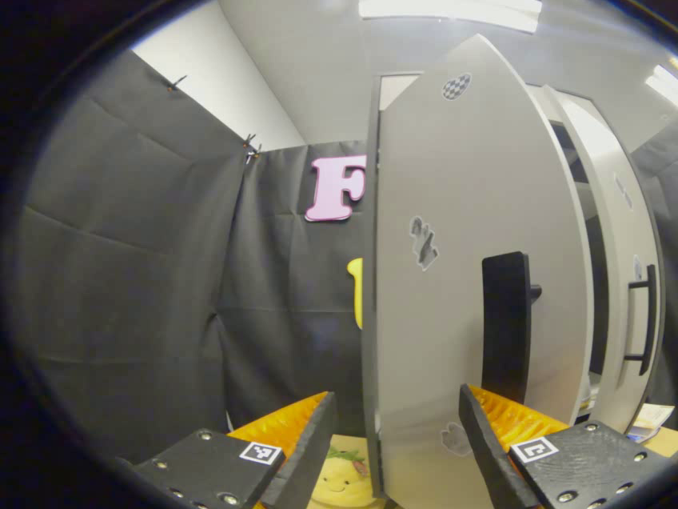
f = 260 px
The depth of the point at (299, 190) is 116 centimeters.
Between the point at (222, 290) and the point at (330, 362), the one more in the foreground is the point at (330, 362).
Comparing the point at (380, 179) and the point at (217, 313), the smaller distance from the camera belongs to the point at (380, 179).
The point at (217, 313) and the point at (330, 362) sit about 54 centimeters from each other.
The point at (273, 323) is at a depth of 97 centimeters.
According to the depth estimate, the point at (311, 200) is 113 centimeters from the camera.
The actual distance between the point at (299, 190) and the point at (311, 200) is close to 9 centimeters.
